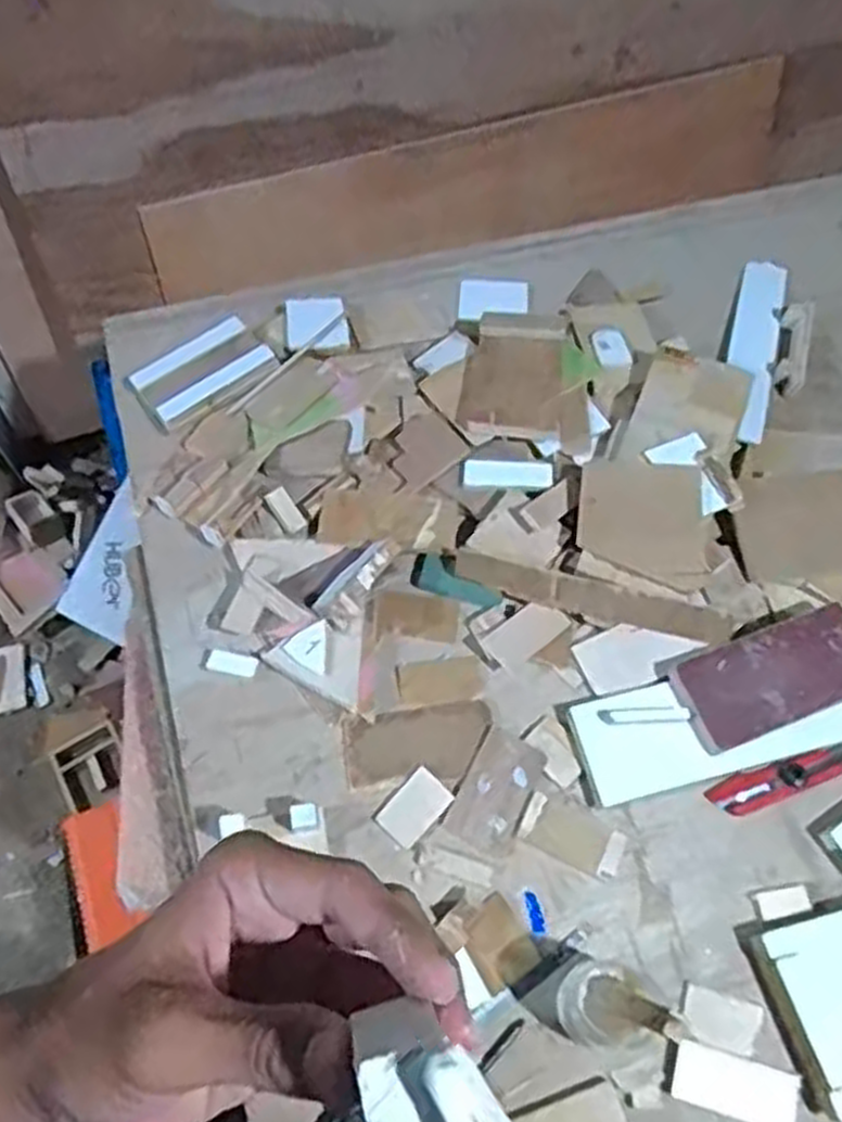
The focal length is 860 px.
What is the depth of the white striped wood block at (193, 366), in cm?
98.6
